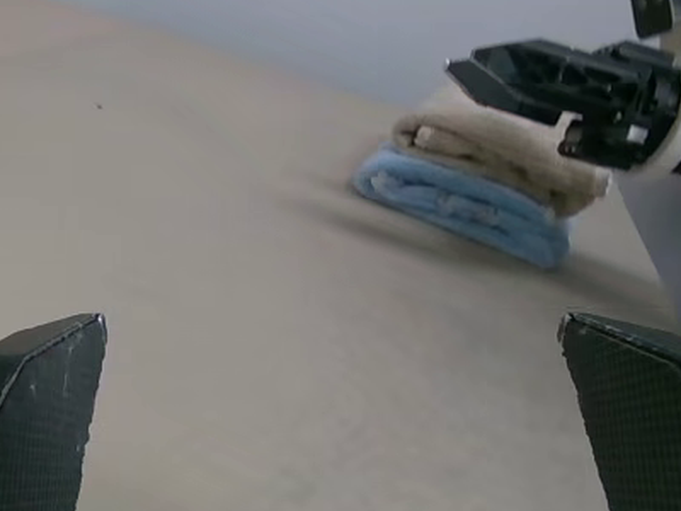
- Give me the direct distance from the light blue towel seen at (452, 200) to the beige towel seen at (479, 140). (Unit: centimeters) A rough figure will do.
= 4
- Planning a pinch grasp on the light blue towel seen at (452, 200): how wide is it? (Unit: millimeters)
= 40
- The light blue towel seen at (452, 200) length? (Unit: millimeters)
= 151
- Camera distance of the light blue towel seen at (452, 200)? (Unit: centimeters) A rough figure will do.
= 46
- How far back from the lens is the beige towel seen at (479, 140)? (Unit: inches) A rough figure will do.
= 18
